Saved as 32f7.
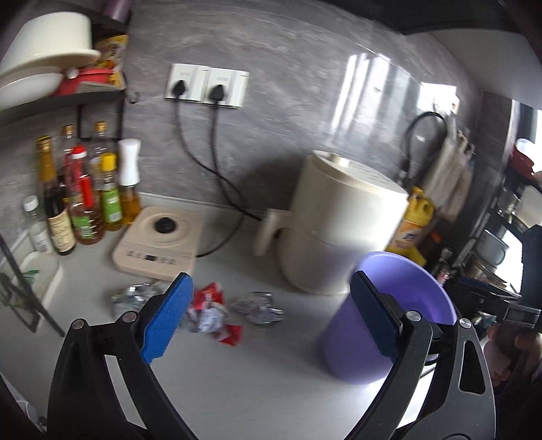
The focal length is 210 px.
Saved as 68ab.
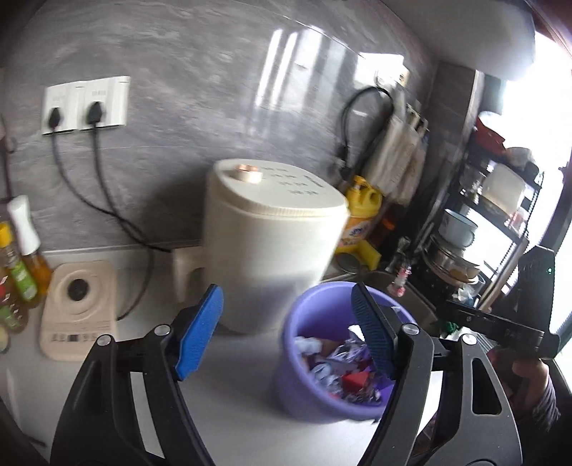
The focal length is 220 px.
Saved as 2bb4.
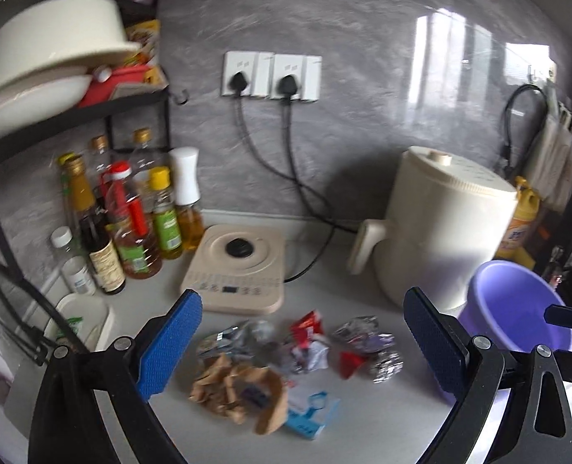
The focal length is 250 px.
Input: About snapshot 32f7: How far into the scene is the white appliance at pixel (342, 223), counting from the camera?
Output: The distance between the lens and the white appliance at pixel (342, 223) is 32.3 cm.
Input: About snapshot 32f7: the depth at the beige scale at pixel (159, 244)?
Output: The camera depth at the beige scale at pixel (159, 244) is 38.3 cm.
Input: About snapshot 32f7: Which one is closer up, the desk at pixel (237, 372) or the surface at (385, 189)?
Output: Between the desk at pixel (237, 372) and the surface at (385, 189), the one closer to the camera is the desk at pixel (237, 372).
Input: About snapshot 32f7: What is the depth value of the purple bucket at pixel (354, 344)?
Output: The estimated depth of the purple bucket at pixel (354, 344) from the camera is 21.4 cm.
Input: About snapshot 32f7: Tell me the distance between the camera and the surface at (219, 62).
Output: The range from the camera to the surface at (219, 62) is 35.0 cm.
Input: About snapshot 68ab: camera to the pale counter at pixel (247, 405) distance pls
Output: The distance from the camera to the pale counter at pixel (247, 405) is 24.7 cm.
